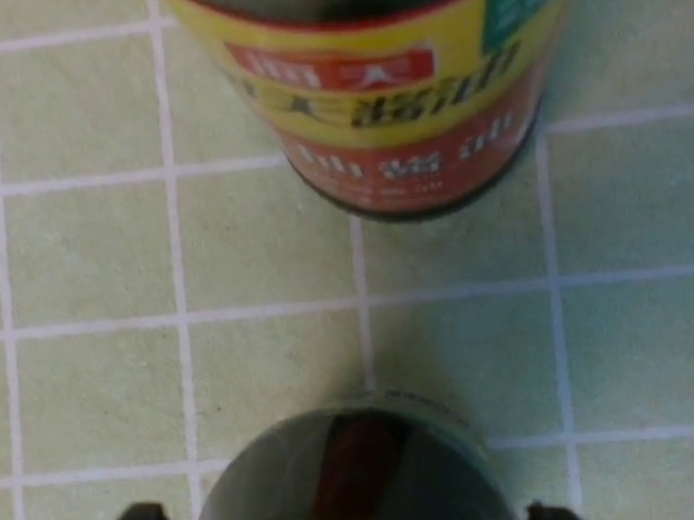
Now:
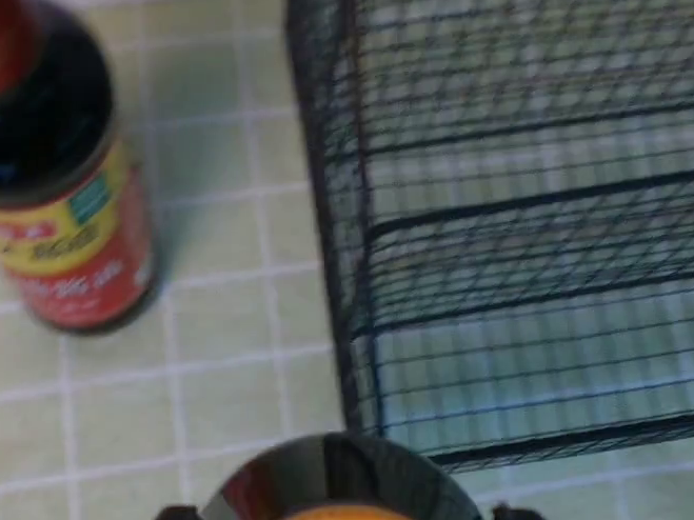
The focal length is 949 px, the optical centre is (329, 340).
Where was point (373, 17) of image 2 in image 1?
out of view
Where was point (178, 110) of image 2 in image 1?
out of view
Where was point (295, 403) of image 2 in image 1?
out of view
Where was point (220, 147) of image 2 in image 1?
out of view
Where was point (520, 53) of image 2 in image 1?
out of view
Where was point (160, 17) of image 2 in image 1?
out of view
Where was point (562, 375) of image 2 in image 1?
out of view
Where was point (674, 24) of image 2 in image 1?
out of view
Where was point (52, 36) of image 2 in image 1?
out of view
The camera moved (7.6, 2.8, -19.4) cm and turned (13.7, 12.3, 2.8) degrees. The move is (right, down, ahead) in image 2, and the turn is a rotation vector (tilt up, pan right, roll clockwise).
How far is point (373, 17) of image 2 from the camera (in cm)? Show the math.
In image 1: out of view, so can't triangulate
Depth ≈ 48.4 cm
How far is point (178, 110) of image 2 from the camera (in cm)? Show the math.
In image 1: out of view, so can't triangulate
Depth ≈ 46.6 cm
